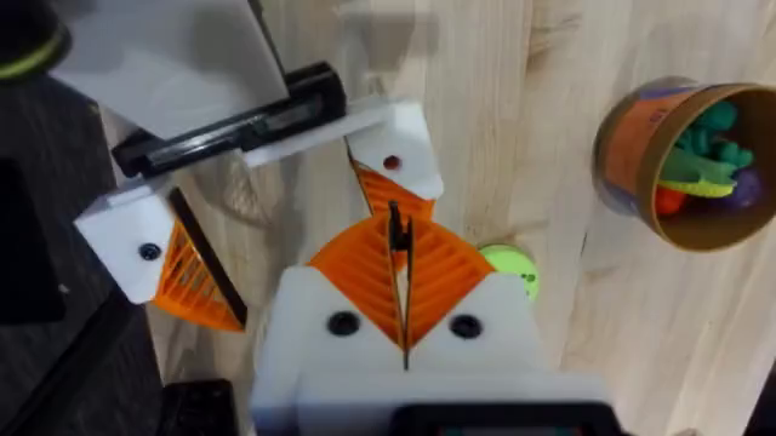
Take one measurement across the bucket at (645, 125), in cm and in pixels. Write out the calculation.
Actual span ≈ 13.8 cm
Edge pixels: (685, 86), (685, 248)
Apparent span = 248 - 86 = 162 px
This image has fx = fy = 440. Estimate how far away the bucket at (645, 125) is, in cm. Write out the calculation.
Depth = focal length * actual span / apparent span = 440 * 13.8 / 162 = 37.5 cm
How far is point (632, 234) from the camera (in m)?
0.484
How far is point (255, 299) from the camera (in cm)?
44.4
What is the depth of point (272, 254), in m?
0.429
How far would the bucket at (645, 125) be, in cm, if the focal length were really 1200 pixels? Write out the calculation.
Depth = focal length * actual span / apparent span = 1200 * 13.8 / 162 = 102.2 cm
